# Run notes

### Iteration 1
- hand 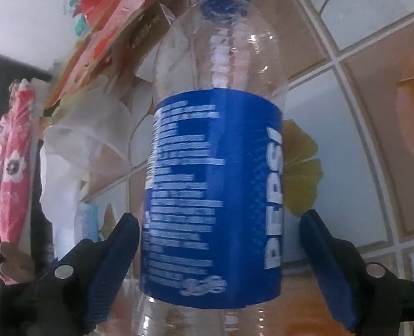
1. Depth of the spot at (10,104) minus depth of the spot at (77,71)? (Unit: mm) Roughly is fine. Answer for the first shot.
By about 1835 mm.
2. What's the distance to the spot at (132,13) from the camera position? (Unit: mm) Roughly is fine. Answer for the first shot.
It's about 198 mm away.

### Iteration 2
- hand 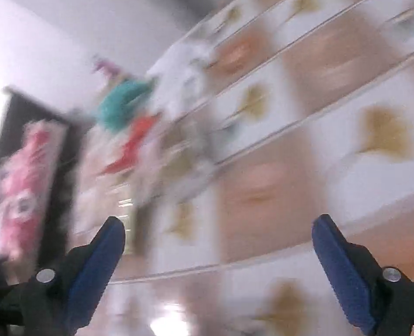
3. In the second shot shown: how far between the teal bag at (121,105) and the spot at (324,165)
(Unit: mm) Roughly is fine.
Estimated: 369 mm.
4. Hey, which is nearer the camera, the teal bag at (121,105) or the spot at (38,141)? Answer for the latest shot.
The teal bag at (121,105) is the nearer one.
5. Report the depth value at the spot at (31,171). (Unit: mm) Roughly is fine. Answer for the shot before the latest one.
The depth is 1772 mm.
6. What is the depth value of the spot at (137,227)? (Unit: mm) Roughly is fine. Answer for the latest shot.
I'd estimate 308 mm.
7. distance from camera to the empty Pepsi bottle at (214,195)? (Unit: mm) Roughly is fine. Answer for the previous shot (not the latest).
Its depth is about 94 mm.
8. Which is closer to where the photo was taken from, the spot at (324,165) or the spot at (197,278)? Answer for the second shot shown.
The spot at (324,165).
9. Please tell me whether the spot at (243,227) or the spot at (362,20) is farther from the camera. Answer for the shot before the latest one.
The spot at (362,20) is the farther one.
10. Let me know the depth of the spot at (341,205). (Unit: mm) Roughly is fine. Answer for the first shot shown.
It's roughly 147 mm from the lens.
